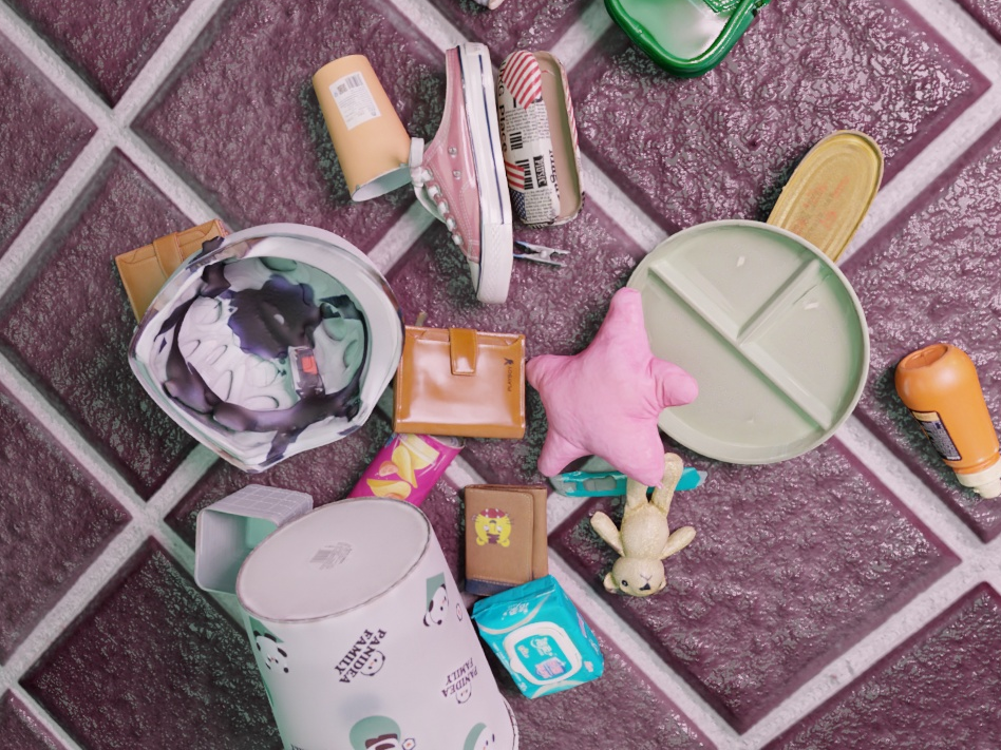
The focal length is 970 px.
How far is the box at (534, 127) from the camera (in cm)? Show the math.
Endpoints: (526, 50), (551, 225)
True size ≈ 16.5 cm
Size in the image = √((551 − 526)² + (225 − 50)²) = 177 px
Depth = focal length × true size / size in the image = 970 × 16.5 / 177 = 90.4 cm
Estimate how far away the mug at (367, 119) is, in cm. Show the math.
Endpoints: (341, 57), (388, 192)
True size ≈ 13.9 cm
Size in the image = √((388 − 341)² + (192 − 57)²) = 143 px
Depth = focal length × true size / size in the image = 970 × 13.9 / 143 = 94.3 cm
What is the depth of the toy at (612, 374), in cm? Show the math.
Endpoints: (631, 287), (631, 478)
True size ≈ 17.9 cm
Size in the image = 478 − 287 = 191 px
Depth = focal length × true size / size in the image = 970 × 17.9 / 191 = 90.9 cm
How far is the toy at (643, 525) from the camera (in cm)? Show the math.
Endpoints: (665, 454), (664, 588)
True size ≈ 13.2 cm
Size in the image = √((665 − 664)² + (588 − 454)²) = 134 px
Depth = focal length × true size / size in the image = 970 × 13.2 / 134 = 95.6 cm
